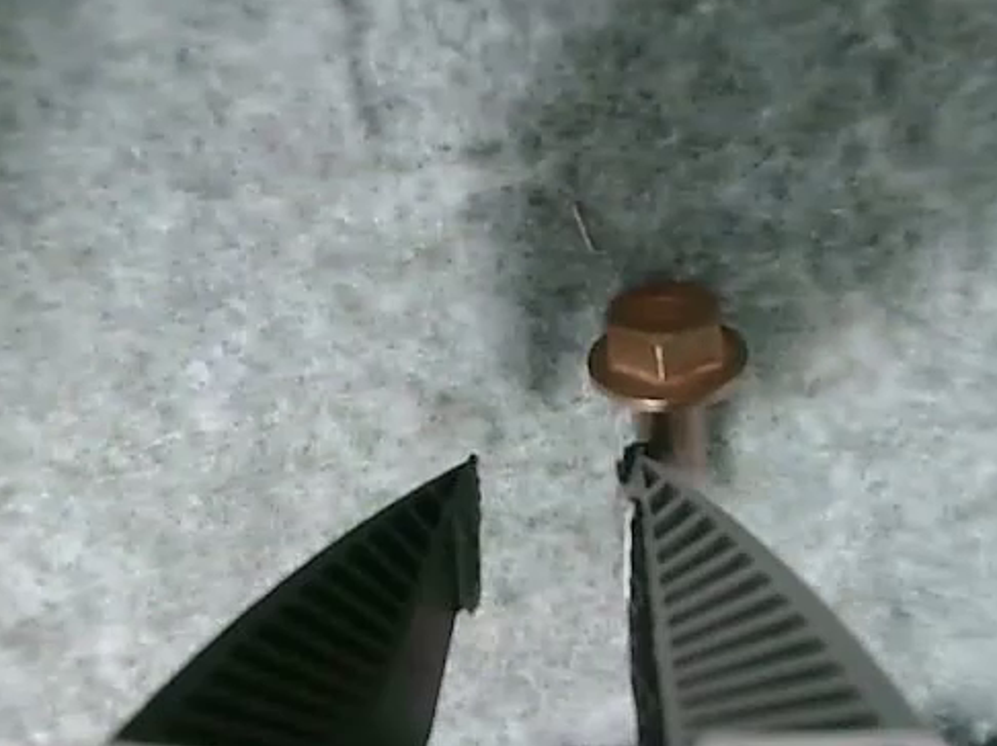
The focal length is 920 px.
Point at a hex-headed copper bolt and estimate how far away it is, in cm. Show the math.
Location: (665, 357)
Endpoints: (599, 340), (727, 390)
Apparent span = √((727 − 599)² + (390 − 340)²) = 137 px
Physical span ≈ 1.8 cm
Distance = focal length × physical span ÷ apparent span = 920 × 1.8 ÷ 137 = 12.1 cm
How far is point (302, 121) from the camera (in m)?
0.11
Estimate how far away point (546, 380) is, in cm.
13.0
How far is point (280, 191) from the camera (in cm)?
11.7
